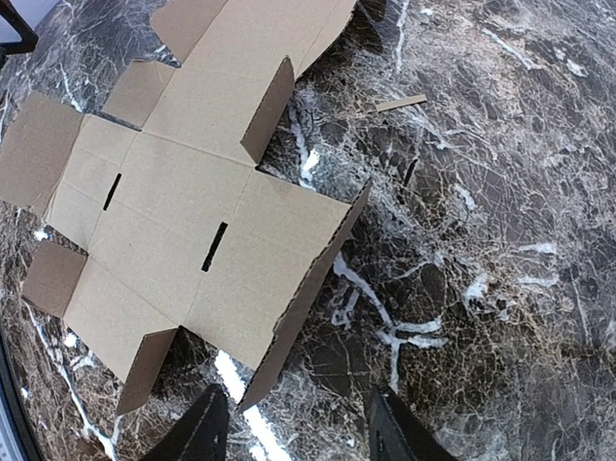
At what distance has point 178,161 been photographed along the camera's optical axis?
205mm

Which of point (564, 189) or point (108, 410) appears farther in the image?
point (108, 410)

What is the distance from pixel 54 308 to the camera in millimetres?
198

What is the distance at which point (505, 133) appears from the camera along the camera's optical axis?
0.158 metres

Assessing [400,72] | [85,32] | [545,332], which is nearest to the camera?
[545,332]

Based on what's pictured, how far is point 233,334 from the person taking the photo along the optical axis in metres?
0.170

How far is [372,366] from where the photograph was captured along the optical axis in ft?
0.501

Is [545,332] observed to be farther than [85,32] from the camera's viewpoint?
No

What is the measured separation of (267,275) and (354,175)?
70mm

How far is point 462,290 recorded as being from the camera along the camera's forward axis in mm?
150

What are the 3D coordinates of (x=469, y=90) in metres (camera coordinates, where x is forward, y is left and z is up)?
(0.168, -0.095, 0.082)

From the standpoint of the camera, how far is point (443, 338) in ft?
0.482

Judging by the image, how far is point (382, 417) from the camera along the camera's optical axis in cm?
7.7

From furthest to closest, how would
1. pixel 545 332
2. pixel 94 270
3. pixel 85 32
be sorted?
pixel 85 32, pixel 94 270, pixel 545 332

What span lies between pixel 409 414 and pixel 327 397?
9.0 centimetres

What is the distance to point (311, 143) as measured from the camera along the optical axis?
0.609 ft

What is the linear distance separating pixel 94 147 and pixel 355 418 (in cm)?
26.5

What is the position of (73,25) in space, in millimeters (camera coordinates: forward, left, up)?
(324, 328, 291)

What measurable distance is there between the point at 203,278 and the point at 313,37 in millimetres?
174

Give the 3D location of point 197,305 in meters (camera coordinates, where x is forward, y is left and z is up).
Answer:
(0.179, 0.063, -0.043)

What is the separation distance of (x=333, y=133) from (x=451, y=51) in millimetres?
96

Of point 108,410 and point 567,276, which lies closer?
point 567,276
